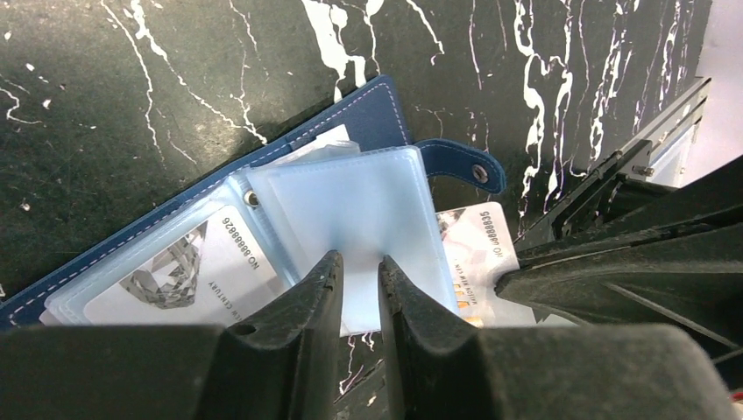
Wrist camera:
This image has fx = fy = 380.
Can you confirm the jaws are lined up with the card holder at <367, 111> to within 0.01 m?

No.

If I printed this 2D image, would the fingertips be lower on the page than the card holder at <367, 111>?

Yes.

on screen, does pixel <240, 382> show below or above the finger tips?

Below.

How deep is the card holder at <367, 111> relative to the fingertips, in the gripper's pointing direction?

2.3 in.

